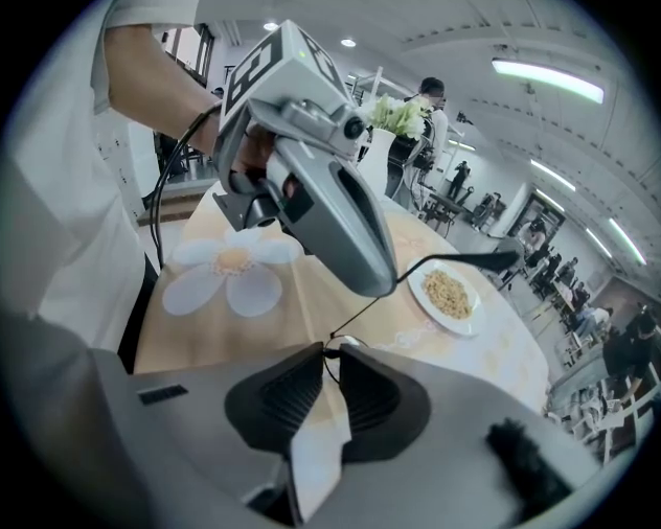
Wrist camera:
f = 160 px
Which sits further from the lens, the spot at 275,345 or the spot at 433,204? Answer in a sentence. I think the spot at 433,204.
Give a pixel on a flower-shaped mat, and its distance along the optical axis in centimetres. 232,270, 17.6 cm
